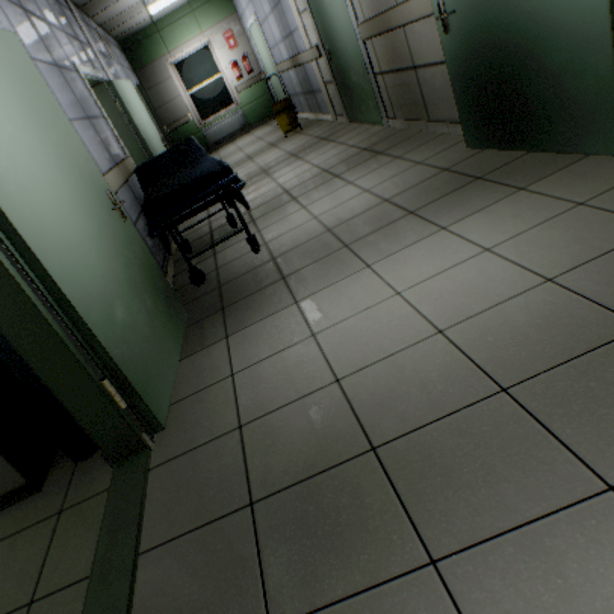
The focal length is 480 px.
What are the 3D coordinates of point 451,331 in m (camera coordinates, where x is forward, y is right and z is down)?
(2.20, 0.61, 0.13)

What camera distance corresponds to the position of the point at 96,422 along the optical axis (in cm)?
219

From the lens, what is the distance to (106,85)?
695 cm

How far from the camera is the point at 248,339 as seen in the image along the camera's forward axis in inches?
116

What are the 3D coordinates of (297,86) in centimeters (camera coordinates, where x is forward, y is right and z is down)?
(1033, -28, -433)

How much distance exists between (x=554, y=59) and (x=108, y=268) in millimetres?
2723

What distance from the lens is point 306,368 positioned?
241 cm

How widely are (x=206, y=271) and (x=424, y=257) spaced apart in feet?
7.51

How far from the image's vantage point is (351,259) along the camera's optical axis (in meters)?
3.35

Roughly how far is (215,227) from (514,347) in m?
4.54

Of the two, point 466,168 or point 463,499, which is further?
point 466,168

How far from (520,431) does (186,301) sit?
3.02m

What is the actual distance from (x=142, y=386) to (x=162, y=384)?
250 millimetres

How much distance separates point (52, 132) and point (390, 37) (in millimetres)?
3757

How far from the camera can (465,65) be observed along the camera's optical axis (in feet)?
12.3

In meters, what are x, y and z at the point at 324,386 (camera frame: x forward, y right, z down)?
(2.22, 0.07, 0.38)

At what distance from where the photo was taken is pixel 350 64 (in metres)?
6.70

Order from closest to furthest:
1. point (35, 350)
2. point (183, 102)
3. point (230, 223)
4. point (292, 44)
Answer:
point (35, 350), point (230, 223), point (292, 44), point (183, 102)

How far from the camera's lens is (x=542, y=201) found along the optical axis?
115 inches

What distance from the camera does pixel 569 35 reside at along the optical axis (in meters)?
2.88

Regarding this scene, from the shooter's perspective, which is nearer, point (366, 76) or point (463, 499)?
point (463, 499)

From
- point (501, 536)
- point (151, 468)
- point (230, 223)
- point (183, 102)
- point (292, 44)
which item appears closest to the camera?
point (501, 536)

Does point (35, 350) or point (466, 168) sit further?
point (466, 168)
